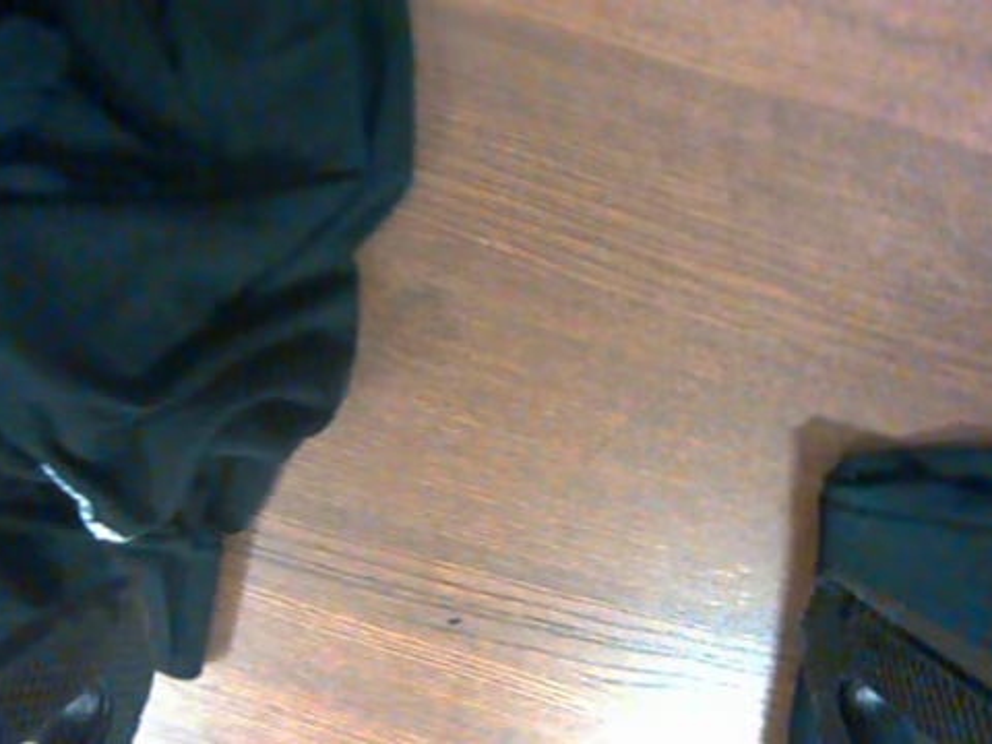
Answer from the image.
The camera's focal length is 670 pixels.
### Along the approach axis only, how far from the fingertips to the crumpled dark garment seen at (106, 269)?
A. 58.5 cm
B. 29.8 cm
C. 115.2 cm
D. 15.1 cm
D.

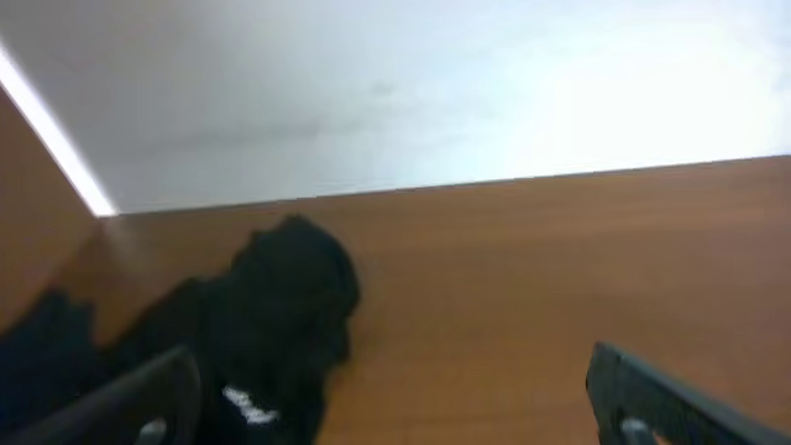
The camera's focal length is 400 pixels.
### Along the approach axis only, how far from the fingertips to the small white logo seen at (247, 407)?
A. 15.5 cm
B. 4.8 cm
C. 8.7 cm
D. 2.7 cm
A.

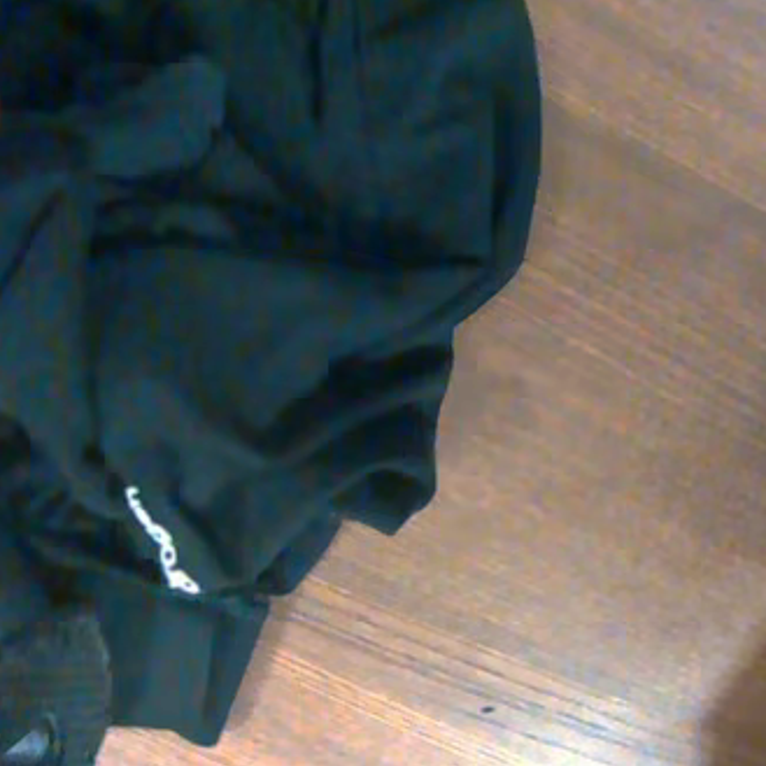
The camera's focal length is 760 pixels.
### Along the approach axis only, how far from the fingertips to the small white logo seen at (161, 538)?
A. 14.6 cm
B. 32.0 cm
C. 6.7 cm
A.

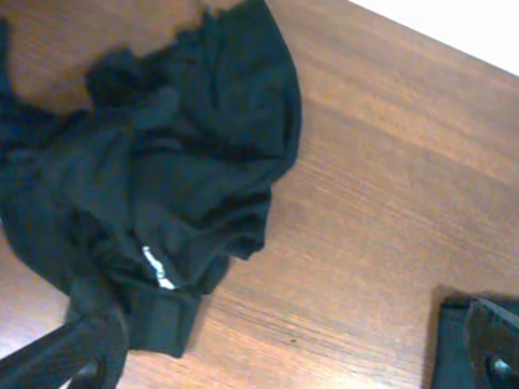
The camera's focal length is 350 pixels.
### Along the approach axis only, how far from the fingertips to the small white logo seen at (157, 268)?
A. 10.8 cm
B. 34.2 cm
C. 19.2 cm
C.

